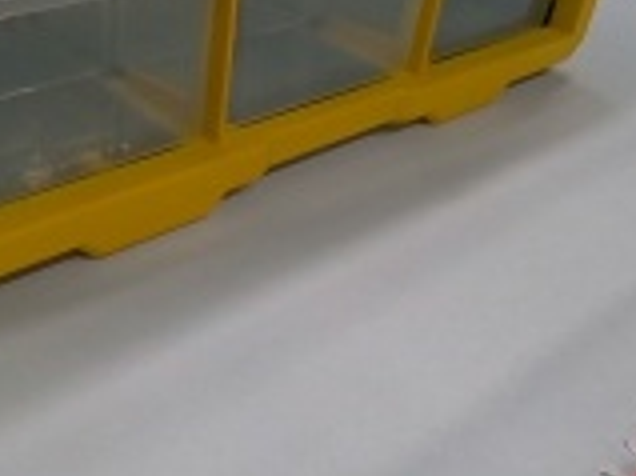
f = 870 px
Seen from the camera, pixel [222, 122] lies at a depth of 31.6 cm.
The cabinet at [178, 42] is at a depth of 28.8 cm.
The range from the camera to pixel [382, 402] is 25.6 cm.
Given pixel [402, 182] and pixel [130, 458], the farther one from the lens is pixel [402, 182].
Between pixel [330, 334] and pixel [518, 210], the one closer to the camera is pixel [330, 334].
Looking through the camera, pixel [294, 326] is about 27.8 cm away.
